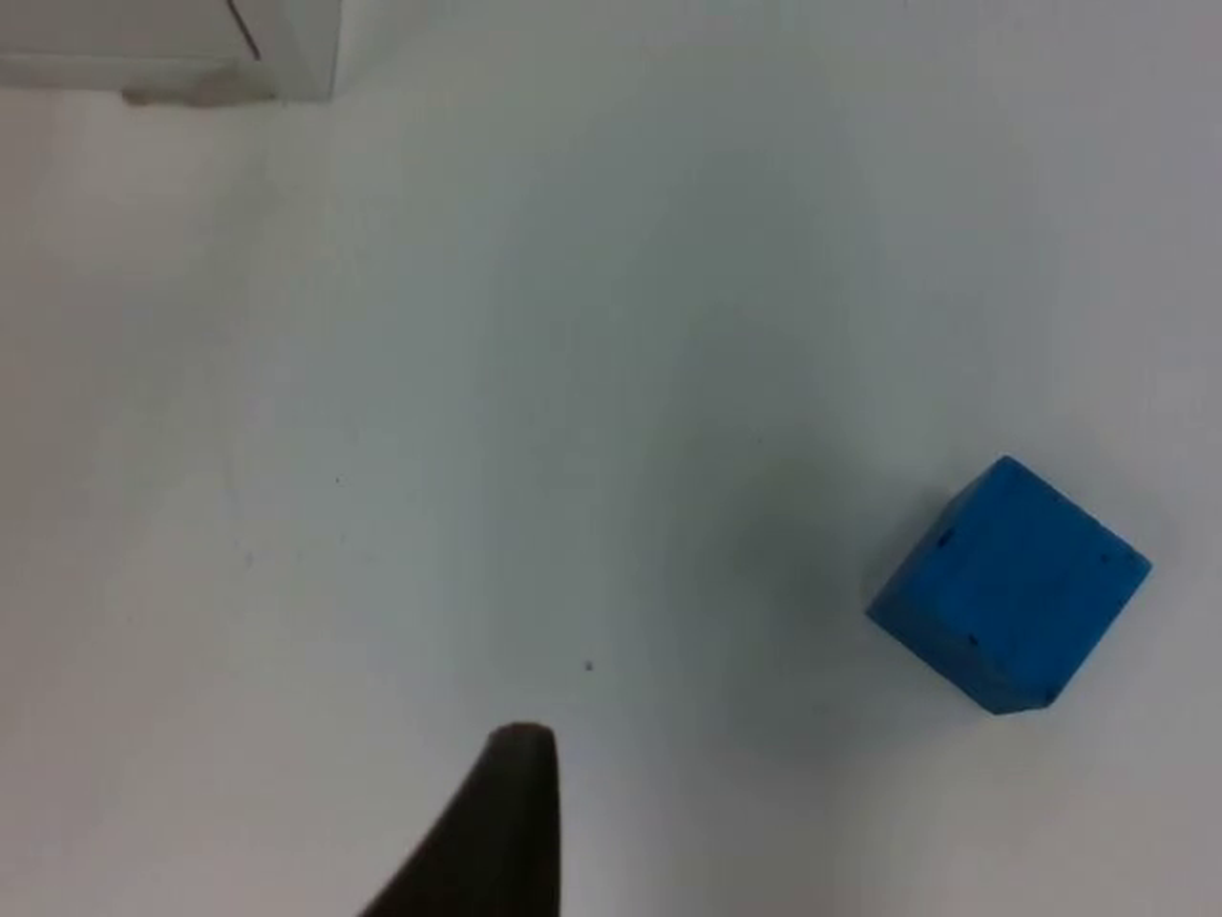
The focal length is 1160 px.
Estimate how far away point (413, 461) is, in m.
0.37
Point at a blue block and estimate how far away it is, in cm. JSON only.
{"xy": [1011, 583], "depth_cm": 30.8}
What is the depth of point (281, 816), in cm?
34.7
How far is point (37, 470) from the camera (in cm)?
37.4
